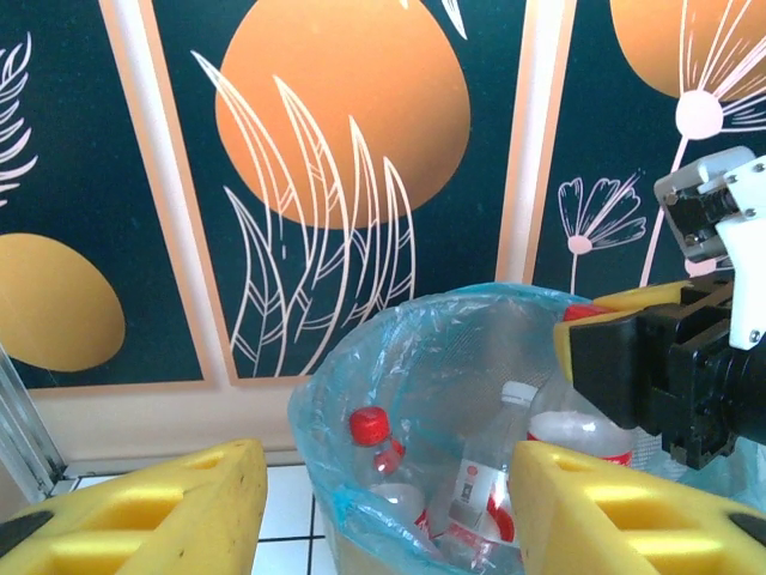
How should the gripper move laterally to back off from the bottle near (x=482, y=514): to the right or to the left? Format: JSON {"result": "left"}
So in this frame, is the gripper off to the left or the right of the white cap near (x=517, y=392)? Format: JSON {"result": "left"}
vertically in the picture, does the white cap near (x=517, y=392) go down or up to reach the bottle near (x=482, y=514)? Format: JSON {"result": "down"}
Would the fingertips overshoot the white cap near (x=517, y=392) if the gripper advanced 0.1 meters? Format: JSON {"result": false}
